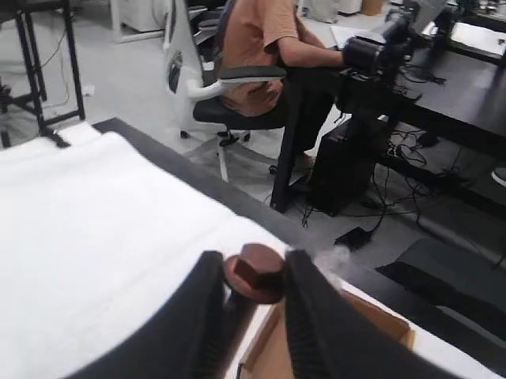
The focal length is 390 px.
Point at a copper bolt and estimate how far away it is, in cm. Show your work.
Position in the image: (253, 273)
Edges: (253, 243), (253, 302)
Size in the image = 302 − 243 = 59 px
Actual size ≈ 1.7 cm
Distance = focal length × actual size / size in the image = 390 × 1.7 / 59 = 11.2 cm
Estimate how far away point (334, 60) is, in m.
1.226
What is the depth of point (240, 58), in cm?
142.2
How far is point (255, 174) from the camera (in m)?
1.819
